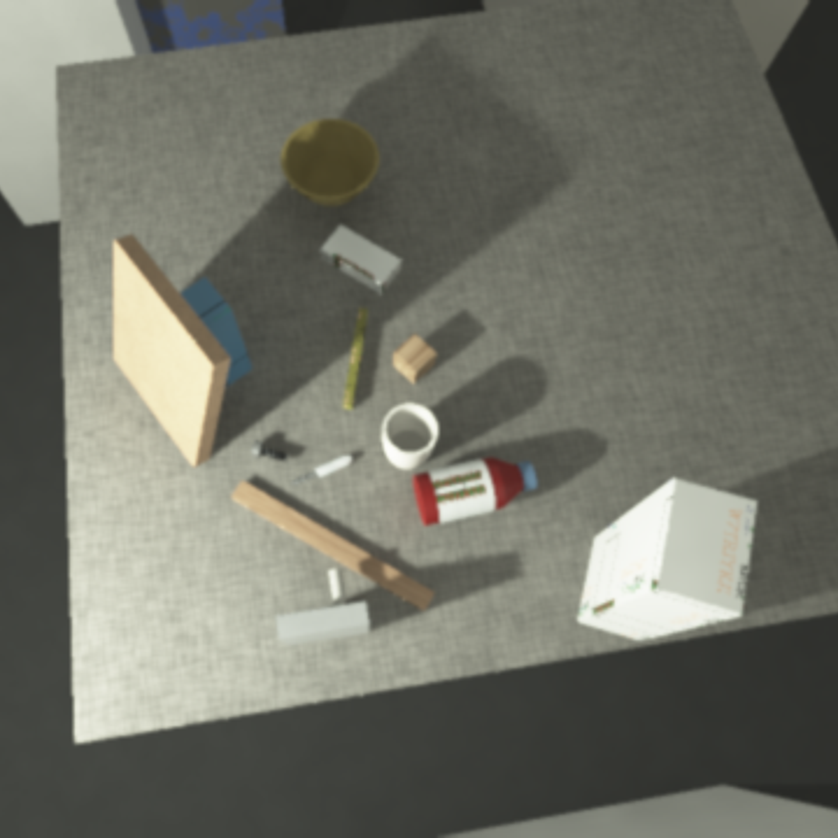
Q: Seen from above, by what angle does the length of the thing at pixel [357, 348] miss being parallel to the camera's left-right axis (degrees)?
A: 83°
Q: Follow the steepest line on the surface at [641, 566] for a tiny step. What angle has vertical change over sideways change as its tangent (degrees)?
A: 90°
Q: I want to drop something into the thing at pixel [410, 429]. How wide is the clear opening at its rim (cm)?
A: 5 cm
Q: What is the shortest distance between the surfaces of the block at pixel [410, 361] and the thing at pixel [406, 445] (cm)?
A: 5 cm
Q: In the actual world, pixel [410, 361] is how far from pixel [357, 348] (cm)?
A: 7 cm
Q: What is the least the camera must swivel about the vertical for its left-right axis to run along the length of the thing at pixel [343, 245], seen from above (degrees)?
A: 33°
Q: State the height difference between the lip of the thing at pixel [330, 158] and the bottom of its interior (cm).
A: 5 cm
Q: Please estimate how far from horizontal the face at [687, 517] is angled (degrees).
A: 0°
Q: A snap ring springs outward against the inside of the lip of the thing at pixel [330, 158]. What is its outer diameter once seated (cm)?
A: 11 cm
